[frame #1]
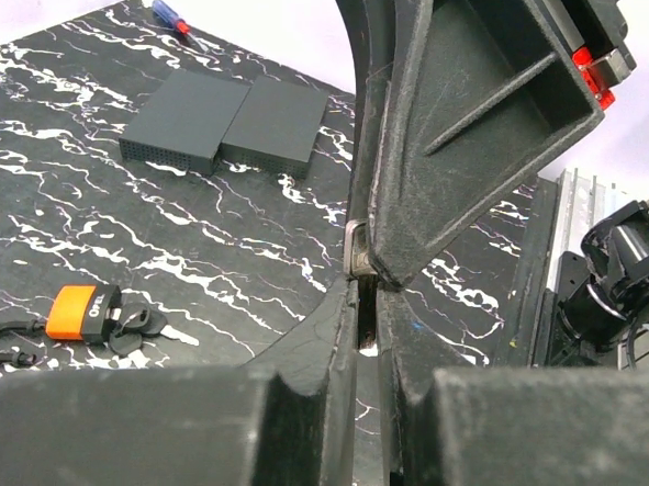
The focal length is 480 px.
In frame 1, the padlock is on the left.
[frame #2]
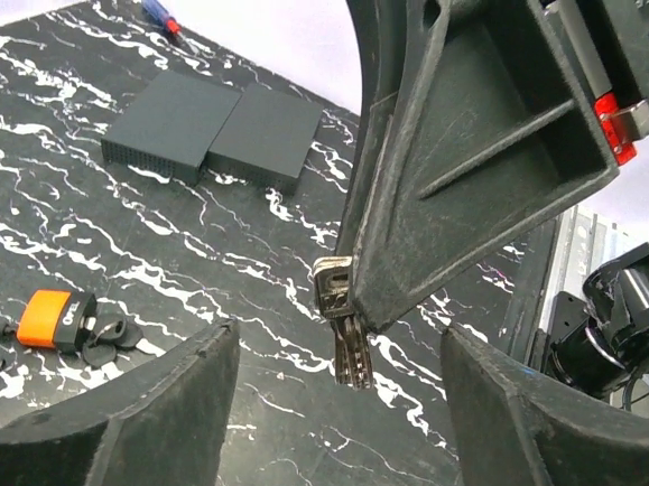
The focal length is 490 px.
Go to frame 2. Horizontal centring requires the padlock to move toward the right.
